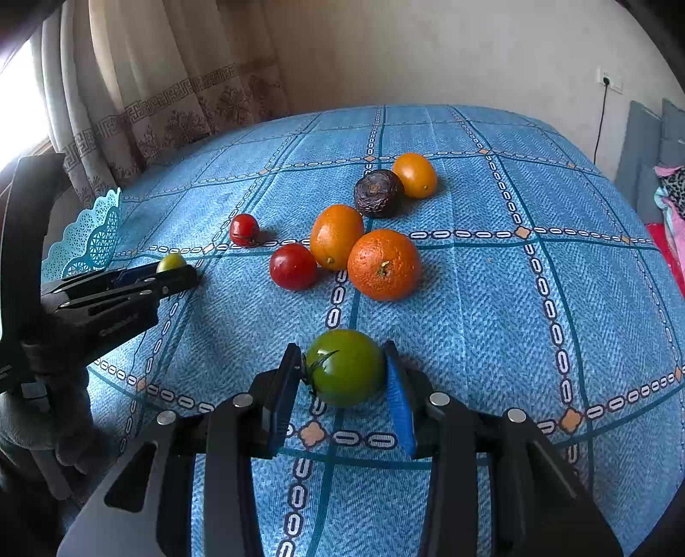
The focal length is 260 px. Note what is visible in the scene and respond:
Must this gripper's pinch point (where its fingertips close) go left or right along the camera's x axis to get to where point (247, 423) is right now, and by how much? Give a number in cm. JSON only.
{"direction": "left", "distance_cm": 2.9}

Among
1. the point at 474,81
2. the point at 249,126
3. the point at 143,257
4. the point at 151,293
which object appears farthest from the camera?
the point at 474,81

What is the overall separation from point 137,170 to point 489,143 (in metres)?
0.649

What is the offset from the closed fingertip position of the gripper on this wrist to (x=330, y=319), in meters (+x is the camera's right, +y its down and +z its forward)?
(-0.006, -0.016, 0.015)

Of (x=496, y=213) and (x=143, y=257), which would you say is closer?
(x=496, y=213)

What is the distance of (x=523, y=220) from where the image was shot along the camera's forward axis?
0.159 m

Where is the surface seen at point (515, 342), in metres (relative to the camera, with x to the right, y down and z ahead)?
(0.090, 0.031, 0.111)

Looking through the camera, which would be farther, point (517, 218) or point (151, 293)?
point (517, 218)

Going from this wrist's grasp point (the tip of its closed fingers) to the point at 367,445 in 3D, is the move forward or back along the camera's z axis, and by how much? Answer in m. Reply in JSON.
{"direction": "back", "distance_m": 0.031}

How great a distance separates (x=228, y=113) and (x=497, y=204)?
0.820 m

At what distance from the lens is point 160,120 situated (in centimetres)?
46.7

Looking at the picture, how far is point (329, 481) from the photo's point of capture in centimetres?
9.0

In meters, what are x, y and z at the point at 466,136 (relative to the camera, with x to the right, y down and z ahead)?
(0.154, -0.178, 0.261)

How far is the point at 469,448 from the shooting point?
0.173 feet

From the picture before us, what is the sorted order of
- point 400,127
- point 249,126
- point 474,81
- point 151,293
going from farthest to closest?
point 474,81, point 249,126, point 400,127, point 151,293

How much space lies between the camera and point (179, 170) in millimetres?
372

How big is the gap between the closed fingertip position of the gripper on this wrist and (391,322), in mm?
31

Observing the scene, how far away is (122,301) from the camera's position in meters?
0.106

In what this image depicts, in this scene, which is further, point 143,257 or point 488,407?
point 143,257

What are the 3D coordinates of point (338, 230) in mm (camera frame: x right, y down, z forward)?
(-1, -30, 148)

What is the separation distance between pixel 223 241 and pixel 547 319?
245mm

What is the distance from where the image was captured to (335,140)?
1.011 feet

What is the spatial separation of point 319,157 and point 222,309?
20.7cm

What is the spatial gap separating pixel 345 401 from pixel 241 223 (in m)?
0.149

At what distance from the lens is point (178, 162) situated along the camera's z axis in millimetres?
409

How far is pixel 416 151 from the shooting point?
0.835 ft

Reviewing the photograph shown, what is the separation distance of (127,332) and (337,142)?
306 mm
